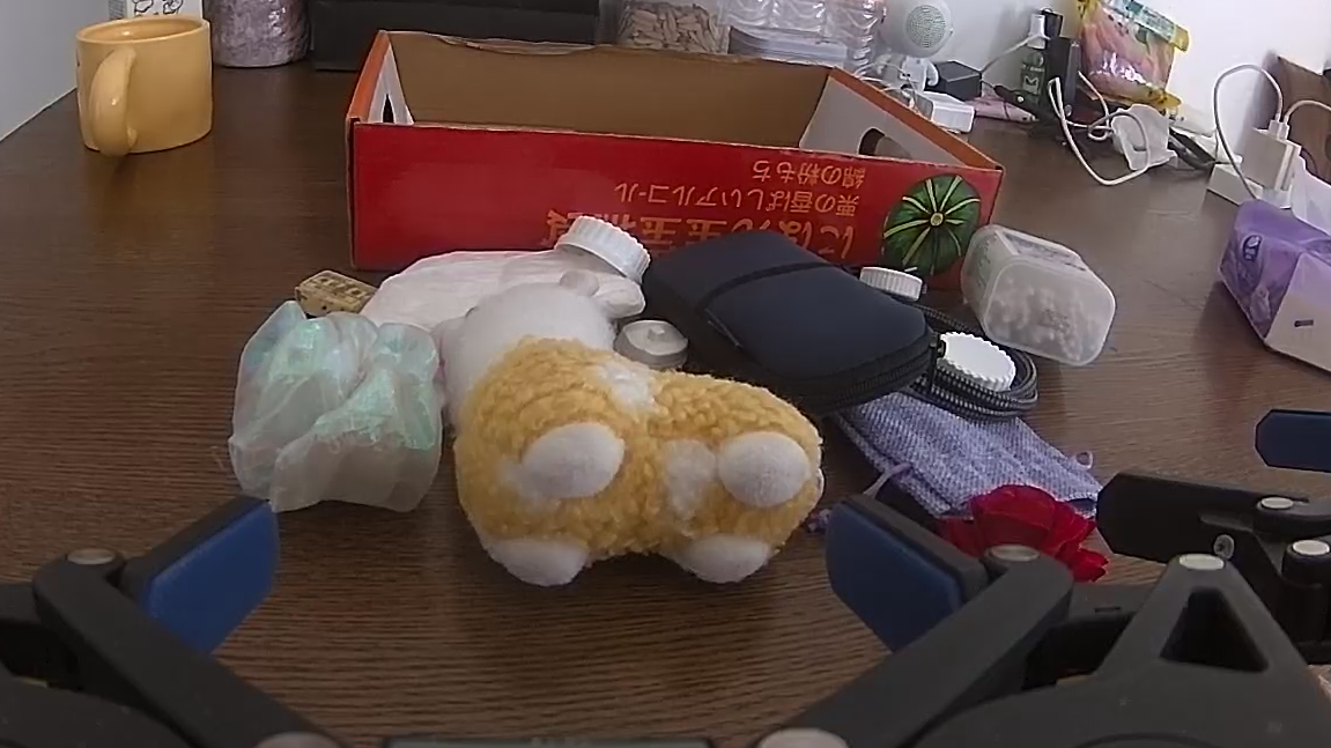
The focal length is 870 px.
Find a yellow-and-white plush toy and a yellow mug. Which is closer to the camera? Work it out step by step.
Yellow-and-white plush toy: pixel (588, 456), depth ~ 21.1 cm
Yellow mug: pixel (143, 74), depth ~ 49.8 cm
Depths: 21.1 < 49.8
Closer: yellow-and-white plush toy
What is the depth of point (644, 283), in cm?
37.4
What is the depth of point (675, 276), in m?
0.36
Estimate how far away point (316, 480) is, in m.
0.23
